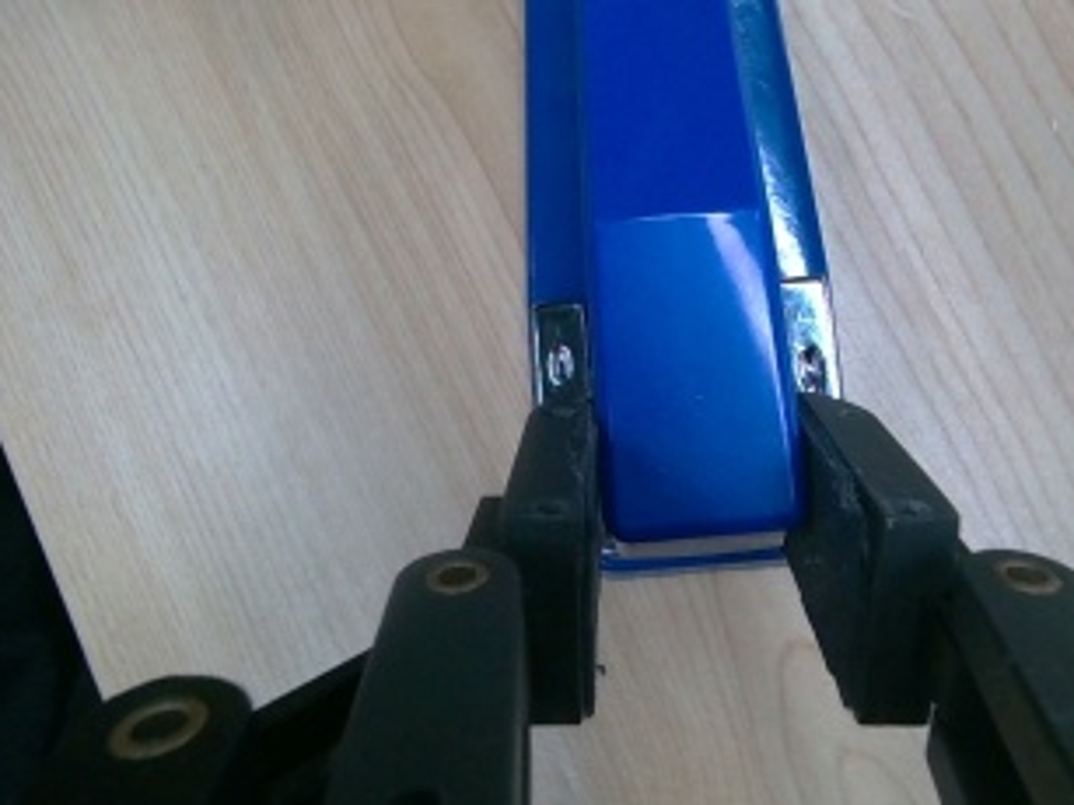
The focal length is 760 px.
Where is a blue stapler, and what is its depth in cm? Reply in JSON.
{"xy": [680, 306], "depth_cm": 9.8}
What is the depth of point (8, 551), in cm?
17.8
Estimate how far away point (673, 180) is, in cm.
10.2
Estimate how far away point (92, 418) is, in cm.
15.8
